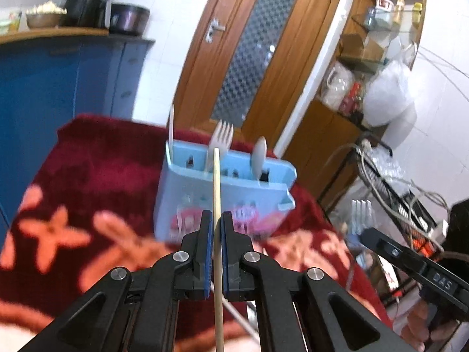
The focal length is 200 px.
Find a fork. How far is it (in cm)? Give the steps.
Pixel: (223, 133)
Edges: (208, 144), (227, 151)
Apparent size = sqrt((227 - 208)^2 + (151 - 144)^2) = 20 px
Actual size: about 2.6 cm
Depth = focal length * actual size / apparent size = 200 * 2.6 / 20 = 26.0 cm
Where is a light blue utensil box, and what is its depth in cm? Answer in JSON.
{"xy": [260, 205], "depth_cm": 24.3}
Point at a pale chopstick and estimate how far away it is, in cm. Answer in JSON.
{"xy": [216, 192], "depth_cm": 13.4}
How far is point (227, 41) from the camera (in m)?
1.19
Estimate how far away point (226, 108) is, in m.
1.45
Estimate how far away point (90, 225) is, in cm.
22.2
